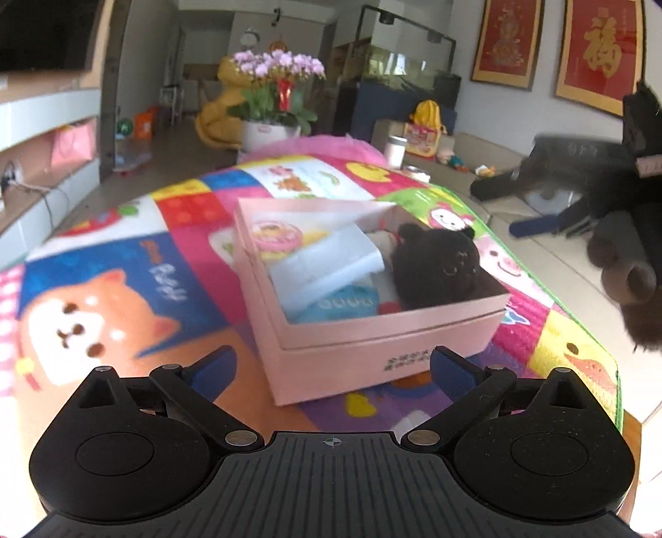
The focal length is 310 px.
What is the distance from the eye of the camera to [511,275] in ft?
1.496

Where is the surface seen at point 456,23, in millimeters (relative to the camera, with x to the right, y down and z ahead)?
(1209, -2408, 2069)

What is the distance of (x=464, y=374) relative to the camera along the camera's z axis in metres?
0.103

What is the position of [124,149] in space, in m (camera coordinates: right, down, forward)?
(-2.040, -1.218, 2.369)

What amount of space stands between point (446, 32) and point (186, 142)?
10.230ft

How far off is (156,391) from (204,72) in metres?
5.888

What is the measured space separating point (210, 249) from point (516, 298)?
41.9 centimetres

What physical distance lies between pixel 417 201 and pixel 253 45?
5314 millimetres

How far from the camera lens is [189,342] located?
21.2 cm

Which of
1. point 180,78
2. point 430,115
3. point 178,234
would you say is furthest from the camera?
point 180,78

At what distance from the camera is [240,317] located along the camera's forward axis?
0.814ft

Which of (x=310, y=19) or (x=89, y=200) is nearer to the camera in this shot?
(x=89, y=200)

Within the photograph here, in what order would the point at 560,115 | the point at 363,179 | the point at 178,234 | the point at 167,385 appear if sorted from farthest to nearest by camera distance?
the point at 560,115, the point at 363,179, the point at 178,234, the point at 167,385

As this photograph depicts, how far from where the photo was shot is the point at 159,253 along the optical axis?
301 mm

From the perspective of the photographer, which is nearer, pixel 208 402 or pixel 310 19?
pixel 208 402

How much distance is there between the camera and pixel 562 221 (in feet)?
0.577

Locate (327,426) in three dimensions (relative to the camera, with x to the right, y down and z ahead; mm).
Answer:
(-3, 96, 177)

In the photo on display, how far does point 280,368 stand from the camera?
6.34 inches

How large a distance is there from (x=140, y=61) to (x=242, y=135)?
10.729 ft

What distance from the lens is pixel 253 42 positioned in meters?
4.049

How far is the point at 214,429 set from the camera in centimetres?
6.2

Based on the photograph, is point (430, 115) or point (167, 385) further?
point (430, 115)

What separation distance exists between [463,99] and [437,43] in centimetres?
64.5
